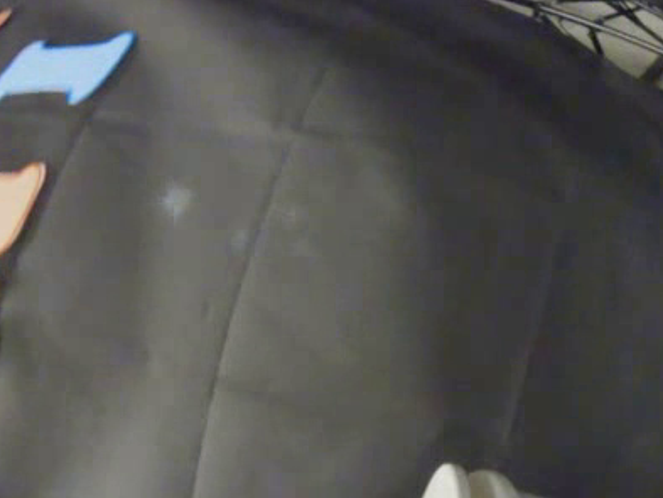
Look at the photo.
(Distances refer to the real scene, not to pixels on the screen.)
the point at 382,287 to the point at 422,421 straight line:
17.7 centimetres
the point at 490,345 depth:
58.3 centimetres
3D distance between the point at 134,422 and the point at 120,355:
9.4 centimetres
